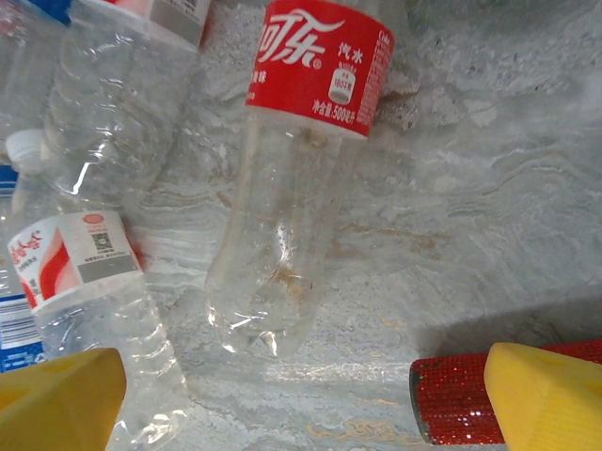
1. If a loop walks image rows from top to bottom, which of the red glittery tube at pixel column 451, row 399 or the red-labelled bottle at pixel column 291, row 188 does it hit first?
the red-labelled bottle
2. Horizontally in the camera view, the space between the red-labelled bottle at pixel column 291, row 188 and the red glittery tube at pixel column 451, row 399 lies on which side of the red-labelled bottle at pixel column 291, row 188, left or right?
right
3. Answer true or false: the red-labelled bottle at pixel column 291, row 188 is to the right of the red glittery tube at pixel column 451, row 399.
false
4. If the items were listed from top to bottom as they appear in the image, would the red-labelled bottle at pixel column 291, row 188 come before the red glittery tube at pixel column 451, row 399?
yes
